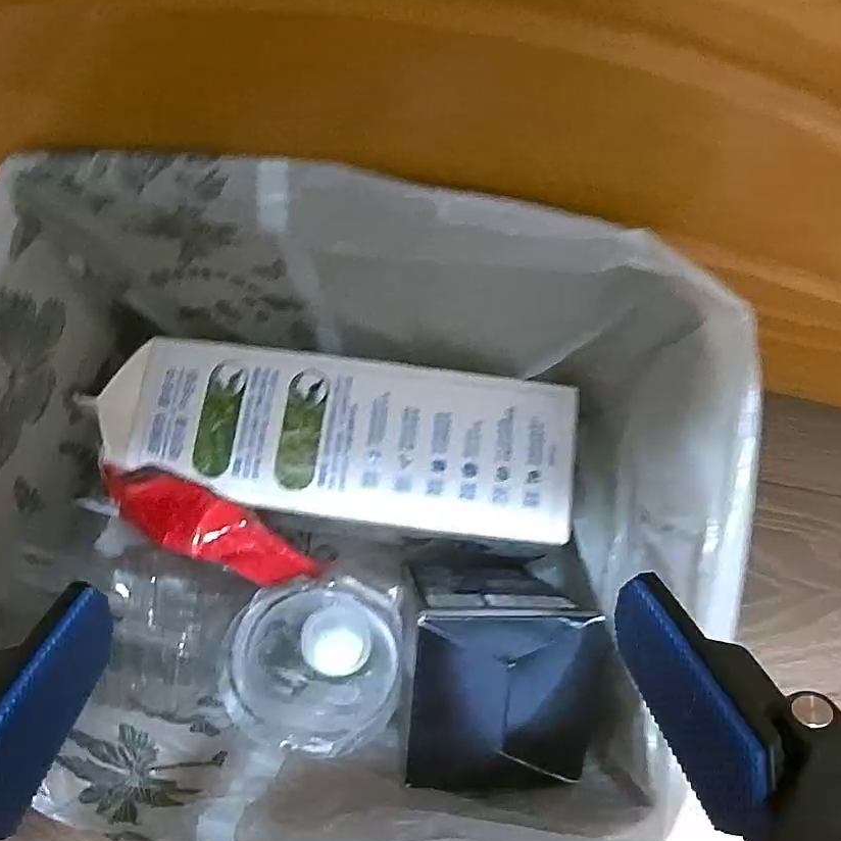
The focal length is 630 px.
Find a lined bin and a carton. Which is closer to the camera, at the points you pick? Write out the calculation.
Lined bin: pixel (728, 382), depth: about 16.2 cm
Carton: pixel (370, 443), depth: about 26.9 cm
Compare the depths: 16.2 < 26.9
Answer: lined bin
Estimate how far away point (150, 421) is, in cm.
27.8
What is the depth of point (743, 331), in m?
0.161
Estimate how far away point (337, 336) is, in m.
0.288
